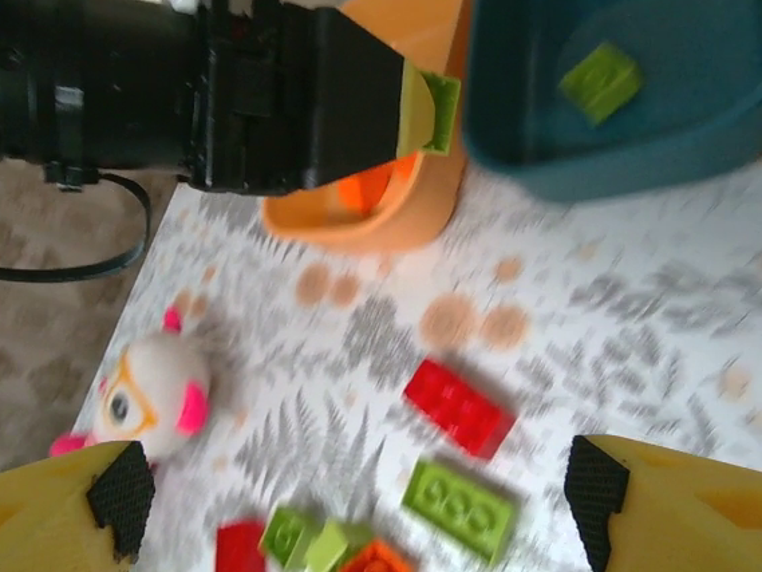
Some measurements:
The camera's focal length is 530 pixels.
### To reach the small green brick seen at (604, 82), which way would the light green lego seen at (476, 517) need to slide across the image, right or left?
right

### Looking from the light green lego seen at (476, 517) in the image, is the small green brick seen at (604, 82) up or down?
up

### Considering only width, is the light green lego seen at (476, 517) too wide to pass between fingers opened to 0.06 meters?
No.

